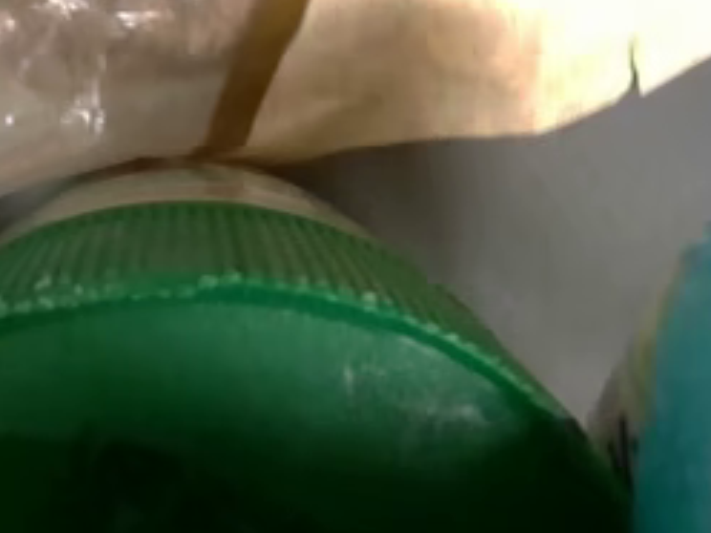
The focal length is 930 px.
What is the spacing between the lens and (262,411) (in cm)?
6.6

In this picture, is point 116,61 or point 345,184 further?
point 345,184

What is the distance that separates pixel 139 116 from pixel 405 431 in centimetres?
5.3

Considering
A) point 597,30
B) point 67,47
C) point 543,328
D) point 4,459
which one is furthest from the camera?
point 543,328

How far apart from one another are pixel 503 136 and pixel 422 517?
0.085 m

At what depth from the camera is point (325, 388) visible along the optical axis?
6.7 centimetres

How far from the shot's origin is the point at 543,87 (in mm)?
131

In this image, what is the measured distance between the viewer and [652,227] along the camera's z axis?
151mm

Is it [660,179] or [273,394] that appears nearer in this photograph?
[273,394]

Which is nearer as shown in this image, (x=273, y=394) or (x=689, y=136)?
(x=273, y=394)

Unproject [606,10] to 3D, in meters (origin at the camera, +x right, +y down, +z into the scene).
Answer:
(0.033, -0.034, 0.129)

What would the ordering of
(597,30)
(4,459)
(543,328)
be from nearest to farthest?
(4,459), (597,30), (543,328)

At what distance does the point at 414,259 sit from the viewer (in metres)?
0.145

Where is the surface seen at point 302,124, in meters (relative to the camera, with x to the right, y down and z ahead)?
(-0.007, -0.018, 0.118)

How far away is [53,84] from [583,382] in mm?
96

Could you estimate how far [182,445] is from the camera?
6.5 centimetres

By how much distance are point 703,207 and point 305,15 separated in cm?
7.7

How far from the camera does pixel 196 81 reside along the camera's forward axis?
0.346 ft

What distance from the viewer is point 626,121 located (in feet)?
0.483

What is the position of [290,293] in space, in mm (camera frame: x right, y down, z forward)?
(-5, 2, 65)

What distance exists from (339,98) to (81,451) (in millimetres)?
67

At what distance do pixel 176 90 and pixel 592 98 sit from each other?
0.063m

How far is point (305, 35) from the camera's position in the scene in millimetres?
109
